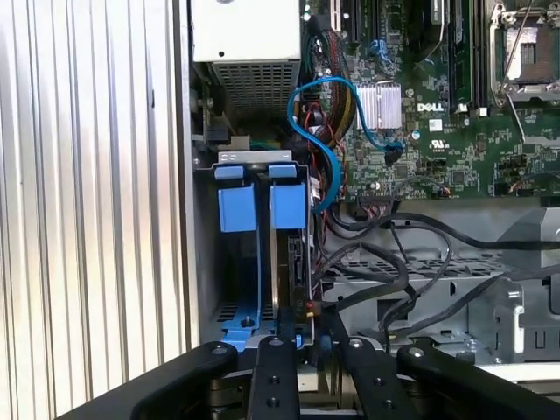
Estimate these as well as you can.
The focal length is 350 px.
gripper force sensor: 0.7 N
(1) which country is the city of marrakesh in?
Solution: morocco
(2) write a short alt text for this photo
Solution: a robot gripper reaches into an open computer case full of cables and parts.
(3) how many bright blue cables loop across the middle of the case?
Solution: just one
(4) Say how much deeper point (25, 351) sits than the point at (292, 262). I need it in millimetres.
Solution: ~147 millimeters
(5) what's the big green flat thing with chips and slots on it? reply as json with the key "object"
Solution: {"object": "motherboard"}
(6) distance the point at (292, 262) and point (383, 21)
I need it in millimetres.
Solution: ~270 millimeters
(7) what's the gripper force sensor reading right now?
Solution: the gripper force sensor reads 0.7 N.
